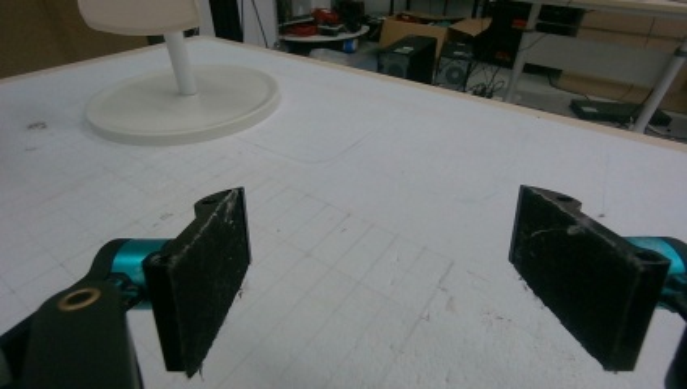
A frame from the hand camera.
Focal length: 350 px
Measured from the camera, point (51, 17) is 136.4cm away.
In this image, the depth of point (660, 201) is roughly 26.8cm.
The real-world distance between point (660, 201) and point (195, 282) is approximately 33.7cm.
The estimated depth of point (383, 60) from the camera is 165.9cm.
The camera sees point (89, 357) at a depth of 4.6cm.
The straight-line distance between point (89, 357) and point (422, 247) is 20.1cm.
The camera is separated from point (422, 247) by 22.8cm.
